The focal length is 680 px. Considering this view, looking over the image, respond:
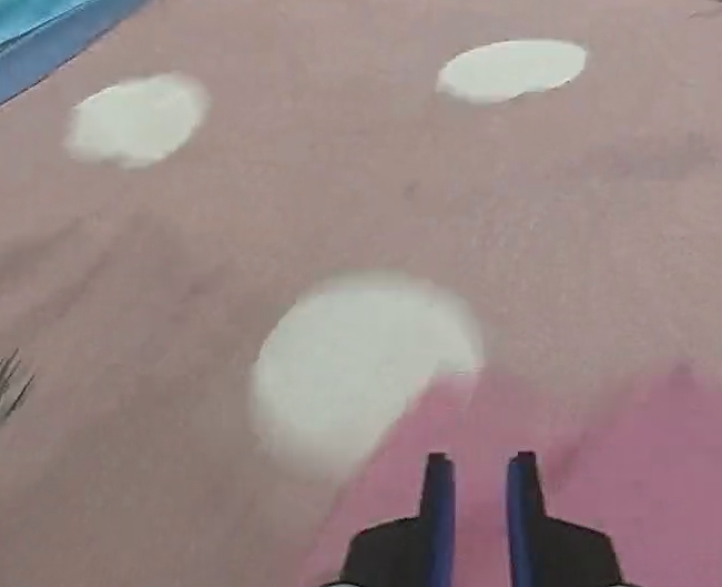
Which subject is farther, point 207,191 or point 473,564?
point 207,191

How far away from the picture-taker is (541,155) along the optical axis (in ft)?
0.838

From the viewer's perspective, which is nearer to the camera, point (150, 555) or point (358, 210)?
point (150, 555)

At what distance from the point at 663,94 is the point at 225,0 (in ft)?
0.796

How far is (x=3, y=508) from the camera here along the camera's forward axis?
0.196m

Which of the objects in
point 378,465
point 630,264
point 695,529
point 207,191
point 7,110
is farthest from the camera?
point 7,110

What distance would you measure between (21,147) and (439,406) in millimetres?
244

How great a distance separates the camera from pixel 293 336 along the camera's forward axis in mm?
219

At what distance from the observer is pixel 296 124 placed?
0.931 feet

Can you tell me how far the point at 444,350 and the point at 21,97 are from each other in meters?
0.272

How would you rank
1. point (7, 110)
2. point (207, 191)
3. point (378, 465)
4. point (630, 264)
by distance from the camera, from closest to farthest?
point (378, 465) → point (630, 264) → point (207, 191) → point (7, 110)

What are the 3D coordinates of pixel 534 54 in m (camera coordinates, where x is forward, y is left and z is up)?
(0.300, -0.079, 0.113)

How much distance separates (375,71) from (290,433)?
17.9 cm

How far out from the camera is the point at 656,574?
15.6 cm

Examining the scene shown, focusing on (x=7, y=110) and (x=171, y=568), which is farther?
(x=7, y=110)

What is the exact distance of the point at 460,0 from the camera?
1.136 ft

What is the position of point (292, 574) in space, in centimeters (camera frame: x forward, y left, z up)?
(17.6, 2.1, -7.7)

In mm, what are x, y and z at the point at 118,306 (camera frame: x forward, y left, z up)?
(236, 88, -5)

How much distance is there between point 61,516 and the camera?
19.2 cm

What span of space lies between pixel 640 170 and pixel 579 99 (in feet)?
0.156

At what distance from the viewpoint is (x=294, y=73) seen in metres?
0.310

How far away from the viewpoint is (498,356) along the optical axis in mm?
207

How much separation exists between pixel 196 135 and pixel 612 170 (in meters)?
0.177
